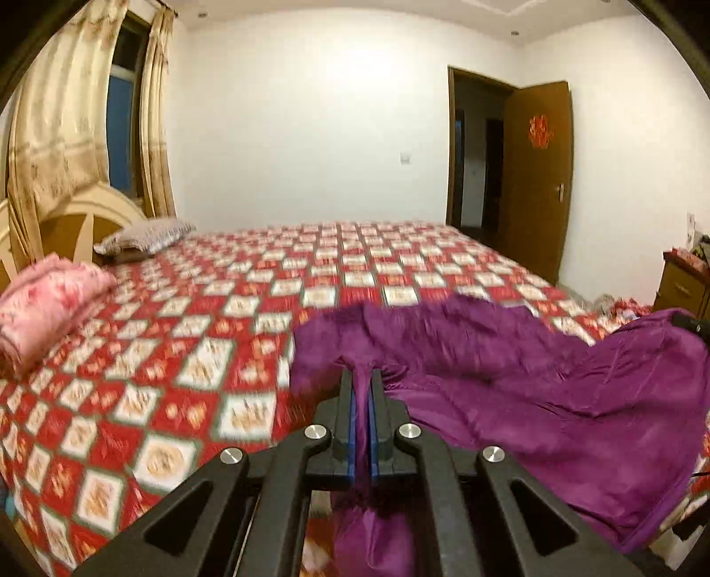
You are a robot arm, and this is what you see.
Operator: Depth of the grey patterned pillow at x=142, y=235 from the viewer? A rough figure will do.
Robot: The depth is 1032 millimetres.
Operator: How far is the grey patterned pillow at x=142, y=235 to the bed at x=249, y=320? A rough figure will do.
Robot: I'd say 1050 millimetres.
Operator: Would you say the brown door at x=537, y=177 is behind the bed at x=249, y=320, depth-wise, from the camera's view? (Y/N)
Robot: Y
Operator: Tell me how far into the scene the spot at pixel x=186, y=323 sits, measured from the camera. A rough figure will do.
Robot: Somewhere near 539 millimetres.
